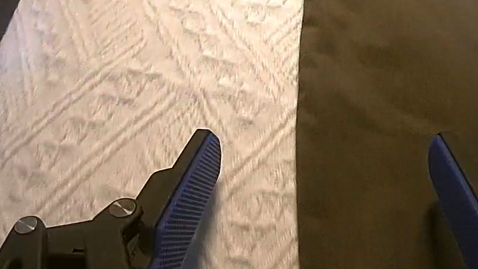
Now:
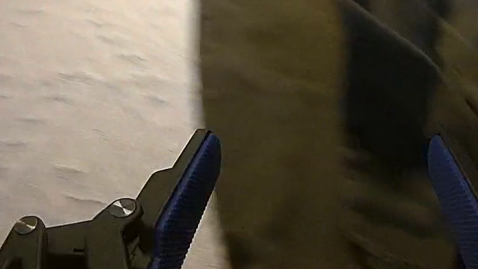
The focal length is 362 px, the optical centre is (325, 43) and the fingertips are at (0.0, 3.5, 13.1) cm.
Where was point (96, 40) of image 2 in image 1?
[175, 28]
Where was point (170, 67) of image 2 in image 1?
[260, 75]
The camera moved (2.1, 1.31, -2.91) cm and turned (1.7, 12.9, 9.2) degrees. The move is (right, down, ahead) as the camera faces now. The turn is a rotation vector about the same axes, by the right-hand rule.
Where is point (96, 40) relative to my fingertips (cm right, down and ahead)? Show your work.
Same point in image 1: (175, 28)
Lens distortion: large, but it has little effect on this depth
Without the rotation = (175, 28) rotated by (-1.7, -12.9, -9.2) degrees = (68, 72)
Parallax in y = 72 - 40 = 32 px
Pixels from centre = 72 - 43 = 29 px
Depth = (focal length × move down - pixels from centre × move ahead) / parallax = (362 × 1.31 - 29 × (-2.91)) / 32 = (474.22 - (-84.39)) / 32 = 558.61 / 32 = 17.5 cm
Right of the camera ≈ -13.0 cm
Down from the camera ≈ -0.1 cm
Offset = (right, down, depth) - fingertips = (-13.0, -0.1, 17.5) - (0.0, 3.5, 13.1) = (-13.0, -3.6, 4.4) cm
Would closing now pinch that exact spot? no
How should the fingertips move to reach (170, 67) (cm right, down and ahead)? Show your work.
Same point in image 1: (260, 75)
Lens distortion: large, but it has little effect on this depth
Without the rotation = (260, 75) rotated by (-1.7, -12.9, -9.2) degrees = (178, 106)
Parallax in y = 106 - 67 = 39 px
Pixels from centre = 106 - 43 = 63 px
Depth = (focal length × move down - pixels from centre × move ahead) / parallax = (362 × 1.31 - 63 × (-2.91)) / 39 = (474.22 - (-183.33)) / 39 = 657.55 / 39 = 16.9 cm
Right of the camera ≈ -7.7 cm
Down from the camera ≈ 1.2 cm
Offset = (right, down, depth) - fingertips = (-7.7, 1.2, 16.9) - (0.0, 3.5, 13.1) = (-7.7, -2.3, 3.8) cm
Would closing now pinch that exact spot? no
